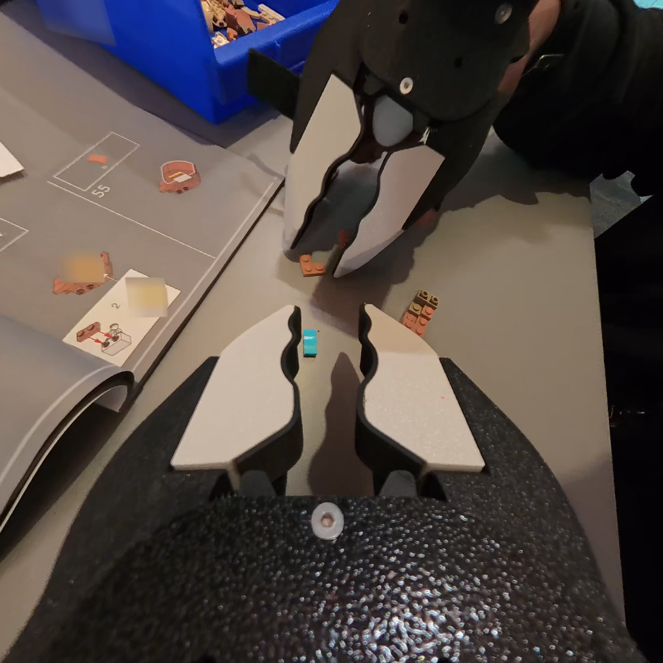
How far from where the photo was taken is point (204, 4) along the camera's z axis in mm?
261

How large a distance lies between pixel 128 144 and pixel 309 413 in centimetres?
23.2

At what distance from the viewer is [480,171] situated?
0.947 ft

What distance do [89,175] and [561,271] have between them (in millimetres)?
383

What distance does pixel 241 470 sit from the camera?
0.062 meters

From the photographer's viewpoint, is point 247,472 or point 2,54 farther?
point 2,54

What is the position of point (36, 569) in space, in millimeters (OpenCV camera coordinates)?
(-122, 98, 115)

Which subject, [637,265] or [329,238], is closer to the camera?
[329,238]

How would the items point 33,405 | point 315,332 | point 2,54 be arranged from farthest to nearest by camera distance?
point 2,54, point 315,332, point 33,405

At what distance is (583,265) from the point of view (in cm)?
26.6

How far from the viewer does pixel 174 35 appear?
0.181 metres

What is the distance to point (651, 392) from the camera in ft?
0.660

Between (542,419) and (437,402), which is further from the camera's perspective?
(542,419)

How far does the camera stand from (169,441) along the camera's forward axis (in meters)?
0.066

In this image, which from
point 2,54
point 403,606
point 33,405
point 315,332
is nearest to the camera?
point 403,606

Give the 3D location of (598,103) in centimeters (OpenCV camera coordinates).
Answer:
(21.8, -18.7, 22.7)

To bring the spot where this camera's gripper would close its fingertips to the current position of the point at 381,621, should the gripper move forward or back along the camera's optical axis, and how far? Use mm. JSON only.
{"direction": "back", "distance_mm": 104}

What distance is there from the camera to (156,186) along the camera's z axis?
0.194 metres

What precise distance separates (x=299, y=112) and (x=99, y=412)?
18.6 cm

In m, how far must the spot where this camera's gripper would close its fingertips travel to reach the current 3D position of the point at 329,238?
0.093

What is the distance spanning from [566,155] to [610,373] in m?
0.222

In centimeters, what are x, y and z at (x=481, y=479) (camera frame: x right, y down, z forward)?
(3.2, 3.2, 6.0)

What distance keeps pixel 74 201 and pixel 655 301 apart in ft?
1.398

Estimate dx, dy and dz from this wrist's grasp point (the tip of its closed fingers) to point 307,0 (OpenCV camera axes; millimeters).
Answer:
(-24, -329, 143)

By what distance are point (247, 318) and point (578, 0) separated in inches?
11.23

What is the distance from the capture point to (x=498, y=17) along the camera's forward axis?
0.118 m

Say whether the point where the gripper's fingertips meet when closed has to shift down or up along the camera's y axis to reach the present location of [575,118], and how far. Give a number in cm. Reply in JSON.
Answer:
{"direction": "up", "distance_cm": 17.2}
